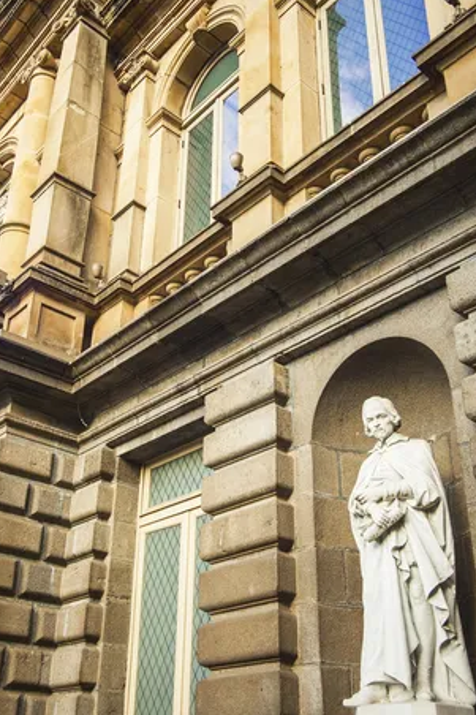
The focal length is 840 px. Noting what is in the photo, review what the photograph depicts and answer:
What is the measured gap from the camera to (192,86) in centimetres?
1190

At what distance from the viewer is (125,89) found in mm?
12621

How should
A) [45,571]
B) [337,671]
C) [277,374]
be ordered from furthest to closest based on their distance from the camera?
[45,571] > [277,374] > [337,671]

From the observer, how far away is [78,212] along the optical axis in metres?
11.1

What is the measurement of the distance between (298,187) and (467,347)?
10.1 ft

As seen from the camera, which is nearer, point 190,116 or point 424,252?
point 424,252

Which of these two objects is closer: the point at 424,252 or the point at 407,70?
the point at 424,252

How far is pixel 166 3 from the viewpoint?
1219cm

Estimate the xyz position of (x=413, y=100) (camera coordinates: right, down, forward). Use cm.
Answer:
(150, -219, 720)

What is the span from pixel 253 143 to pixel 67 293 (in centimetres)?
296

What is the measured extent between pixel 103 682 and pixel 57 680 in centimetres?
49

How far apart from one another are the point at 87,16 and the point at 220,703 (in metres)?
10.3

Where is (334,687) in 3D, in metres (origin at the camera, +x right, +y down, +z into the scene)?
(0.70, 2.39, 6.04)

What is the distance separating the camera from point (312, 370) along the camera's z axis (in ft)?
23.4

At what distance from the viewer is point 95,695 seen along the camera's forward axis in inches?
317

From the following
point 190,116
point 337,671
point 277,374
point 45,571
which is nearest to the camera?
point 337,671

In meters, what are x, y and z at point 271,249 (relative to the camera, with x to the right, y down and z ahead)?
(0.29, -0.94, 7.29)

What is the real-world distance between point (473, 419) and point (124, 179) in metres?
7.27

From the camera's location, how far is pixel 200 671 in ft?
24.7

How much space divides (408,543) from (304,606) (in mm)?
1307

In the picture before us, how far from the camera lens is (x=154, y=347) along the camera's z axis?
852cm

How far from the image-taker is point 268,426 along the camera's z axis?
23.1 feet
